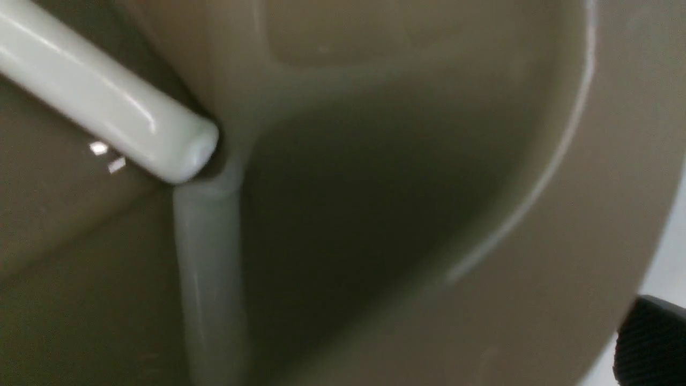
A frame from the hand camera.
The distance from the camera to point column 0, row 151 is 0.098 m.
